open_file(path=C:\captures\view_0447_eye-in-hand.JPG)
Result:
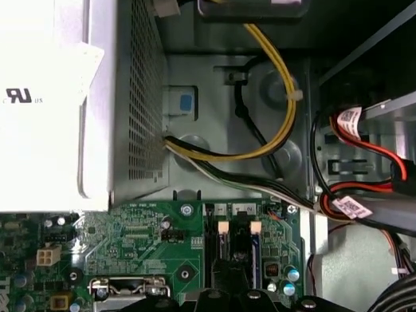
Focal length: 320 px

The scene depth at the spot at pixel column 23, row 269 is 21.2 centimeters.
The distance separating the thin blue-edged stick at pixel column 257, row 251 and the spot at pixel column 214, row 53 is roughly 14.4 centimeters.
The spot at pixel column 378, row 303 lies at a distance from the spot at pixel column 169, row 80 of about 19.4 centimeters.
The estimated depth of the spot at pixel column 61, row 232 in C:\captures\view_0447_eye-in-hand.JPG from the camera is 21.4 centimeters.
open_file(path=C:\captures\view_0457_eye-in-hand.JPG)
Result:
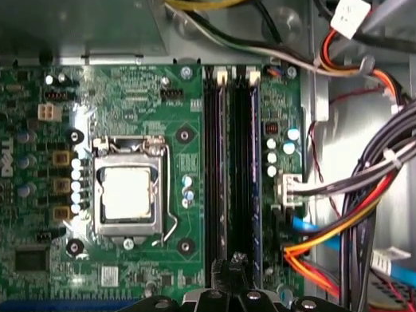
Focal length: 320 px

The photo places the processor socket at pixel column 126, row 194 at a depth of 20.9 centimeters.
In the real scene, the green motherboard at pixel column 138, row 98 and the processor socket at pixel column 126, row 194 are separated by 6.5 centimeters, point to point.
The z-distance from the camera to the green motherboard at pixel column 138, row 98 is 21.6 centimeters.
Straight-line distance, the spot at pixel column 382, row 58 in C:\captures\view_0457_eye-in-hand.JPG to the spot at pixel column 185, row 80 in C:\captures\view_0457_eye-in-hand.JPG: 12.9 centimeters.
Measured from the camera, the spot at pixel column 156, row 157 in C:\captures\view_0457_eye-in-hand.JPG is 21.1 centimeters away.
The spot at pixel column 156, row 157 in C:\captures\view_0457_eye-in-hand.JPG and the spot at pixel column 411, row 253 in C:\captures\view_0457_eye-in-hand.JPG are 20.1 centimeters apart.
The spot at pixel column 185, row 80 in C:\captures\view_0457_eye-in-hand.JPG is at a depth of 21.6 centimeters.
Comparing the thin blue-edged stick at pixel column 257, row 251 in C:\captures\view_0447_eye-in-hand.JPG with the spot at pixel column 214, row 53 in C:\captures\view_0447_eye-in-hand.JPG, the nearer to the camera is the thin blue-edged stick at pixel column 257, row 251 in C:\captures\view_0447_eye-in-hand.JPG.
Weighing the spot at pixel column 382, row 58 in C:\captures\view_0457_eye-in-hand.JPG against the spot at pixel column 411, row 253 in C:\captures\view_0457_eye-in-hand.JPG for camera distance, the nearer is the spot at pixel column 382, row 58 in C:\captures\view_0457_eye-in-hand.JPG.
